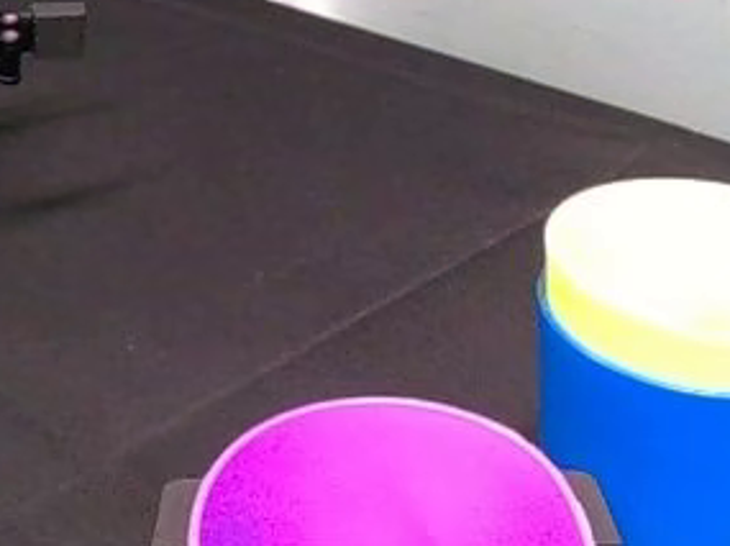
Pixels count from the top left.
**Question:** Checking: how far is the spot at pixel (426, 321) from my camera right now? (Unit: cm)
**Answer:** Approximately 35 cm

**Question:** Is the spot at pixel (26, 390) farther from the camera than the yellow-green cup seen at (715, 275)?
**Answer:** Yes

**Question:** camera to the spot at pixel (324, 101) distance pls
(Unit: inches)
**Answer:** Approximately 21 in

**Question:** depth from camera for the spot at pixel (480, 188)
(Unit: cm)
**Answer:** Approximately 44 cm

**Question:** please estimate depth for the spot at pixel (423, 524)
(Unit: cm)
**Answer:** Approximately 18 cm

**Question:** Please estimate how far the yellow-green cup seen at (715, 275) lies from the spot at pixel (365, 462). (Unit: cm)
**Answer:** Approximately 7 cm

